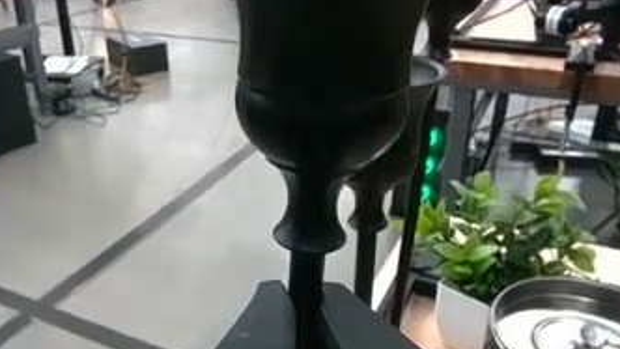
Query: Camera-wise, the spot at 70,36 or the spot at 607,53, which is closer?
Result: the spot at 607,53
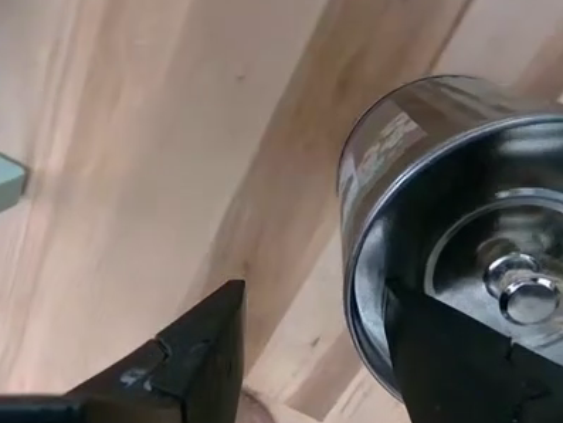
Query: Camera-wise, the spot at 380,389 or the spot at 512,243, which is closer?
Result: the spot at 512,243
